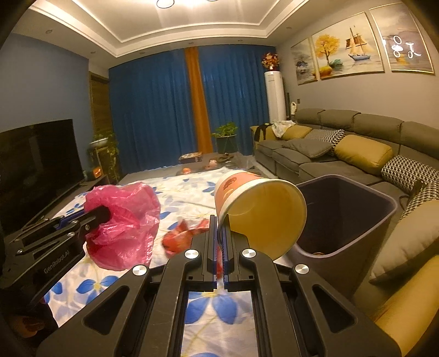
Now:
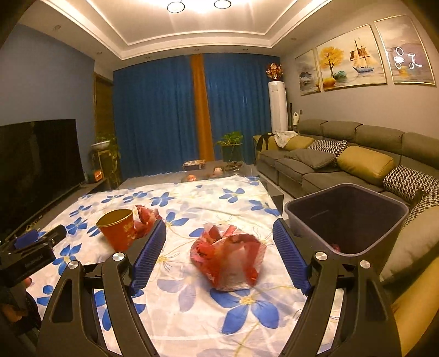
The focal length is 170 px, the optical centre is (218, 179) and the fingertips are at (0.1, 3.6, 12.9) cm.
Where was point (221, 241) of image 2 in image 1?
[181, 234]
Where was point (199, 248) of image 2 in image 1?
[164, 241]
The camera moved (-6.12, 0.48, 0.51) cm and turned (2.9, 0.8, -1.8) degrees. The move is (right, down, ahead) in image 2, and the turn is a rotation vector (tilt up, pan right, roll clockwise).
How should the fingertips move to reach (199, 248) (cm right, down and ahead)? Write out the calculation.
In image 1: (164, 241)
Lens distortion: too large to triangulate
Depth ~ 21.6 cm
Right of the camera ~ -2.5 cm
Down from the camera ~ 9.4 cm
Offset = (right, down, depth) - fingertips = (-2.5, 9.4, 21.6) - (0.1, 3.6, 12.9) = (-2.6, 5.8, 8.7) cm
Between the fingers? no
